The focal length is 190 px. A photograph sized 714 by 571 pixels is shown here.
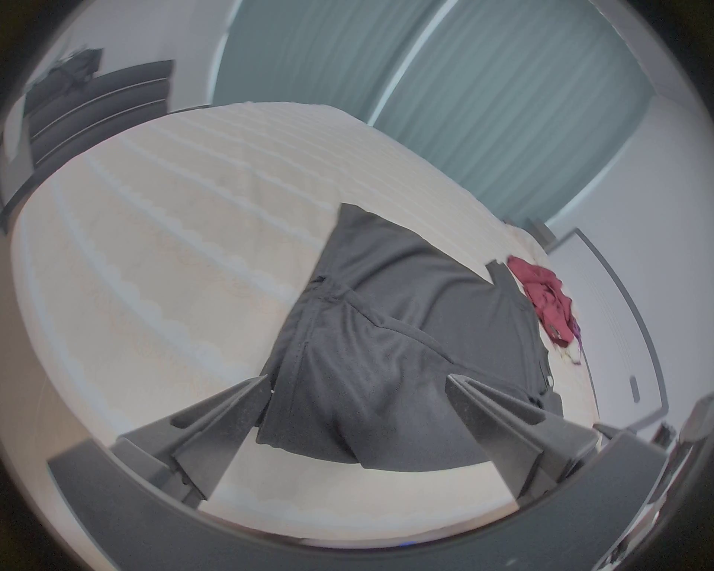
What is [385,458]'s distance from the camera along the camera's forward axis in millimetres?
118

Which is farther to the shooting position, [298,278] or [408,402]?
[298,278]

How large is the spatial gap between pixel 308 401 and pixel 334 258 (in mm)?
144

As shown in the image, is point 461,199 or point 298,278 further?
point 461,199

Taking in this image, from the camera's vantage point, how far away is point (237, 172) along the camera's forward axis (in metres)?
0.231

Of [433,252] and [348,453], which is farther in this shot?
[433,252]

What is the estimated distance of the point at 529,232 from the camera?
144.7 cm

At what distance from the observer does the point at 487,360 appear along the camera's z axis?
24.2 centimetres

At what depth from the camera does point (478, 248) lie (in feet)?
1.660

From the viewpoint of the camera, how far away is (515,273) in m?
0.564

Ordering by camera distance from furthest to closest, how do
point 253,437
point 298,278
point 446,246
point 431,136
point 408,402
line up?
point 431,136
point 446,246
point 298,278
point 408,402
point 253,437

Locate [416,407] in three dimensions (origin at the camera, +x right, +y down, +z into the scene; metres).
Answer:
(0.054, 0.110, 0.153)

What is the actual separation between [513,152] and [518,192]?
371mm

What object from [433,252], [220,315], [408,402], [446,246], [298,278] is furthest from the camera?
[446,246]

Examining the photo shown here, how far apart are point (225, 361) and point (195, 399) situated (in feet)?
0.110

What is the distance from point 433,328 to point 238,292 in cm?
21.3

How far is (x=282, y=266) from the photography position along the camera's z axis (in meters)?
0.182

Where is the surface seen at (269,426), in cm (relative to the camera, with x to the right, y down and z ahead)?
(-5.6, 9.2, 10.2)

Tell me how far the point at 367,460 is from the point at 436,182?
920mm

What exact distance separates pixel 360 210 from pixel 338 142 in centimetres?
40.0

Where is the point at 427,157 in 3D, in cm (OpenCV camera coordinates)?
(56.0, -99.8, 129.0)

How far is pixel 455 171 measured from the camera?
51.31 inches

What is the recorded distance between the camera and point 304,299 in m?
0.171
